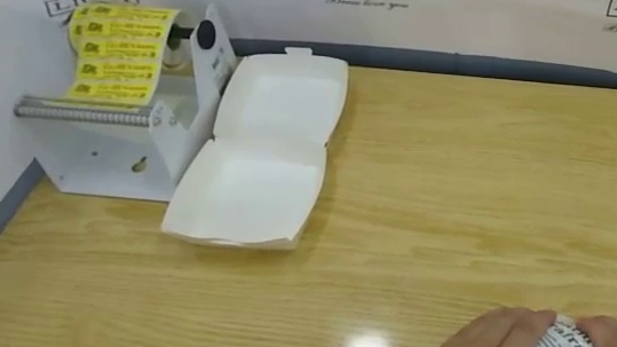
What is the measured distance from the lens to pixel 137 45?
0.56 m

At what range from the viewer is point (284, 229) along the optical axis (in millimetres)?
512

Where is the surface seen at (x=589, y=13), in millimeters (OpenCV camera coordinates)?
(278, -177, 520)

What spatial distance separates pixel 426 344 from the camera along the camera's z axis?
0.47 metres

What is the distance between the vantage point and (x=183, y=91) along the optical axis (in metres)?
0.61

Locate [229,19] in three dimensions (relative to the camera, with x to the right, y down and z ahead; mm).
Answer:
(-87, -192, 666)

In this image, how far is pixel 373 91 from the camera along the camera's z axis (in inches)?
24.95

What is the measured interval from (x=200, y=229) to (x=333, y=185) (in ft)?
0.41

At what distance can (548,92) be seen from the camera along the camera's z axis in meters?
0.59

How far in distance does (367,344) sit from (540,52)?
1.221 feet

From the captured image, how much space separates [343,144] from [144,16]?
229 millimetres

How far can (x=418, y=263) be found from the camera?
0.51 metres

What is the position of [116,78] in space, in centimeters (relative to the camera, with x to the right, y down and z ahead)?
(-16.8, -9.8, 57.0)

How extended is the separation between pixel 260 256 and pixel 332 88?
0.20 metres

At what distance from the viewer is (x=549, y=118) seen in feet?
1.87

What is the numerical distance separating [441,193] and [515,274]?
0.364 feet

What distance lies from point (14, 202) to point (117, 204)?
88mm

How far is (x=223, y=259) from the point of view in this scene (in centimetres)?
54.8
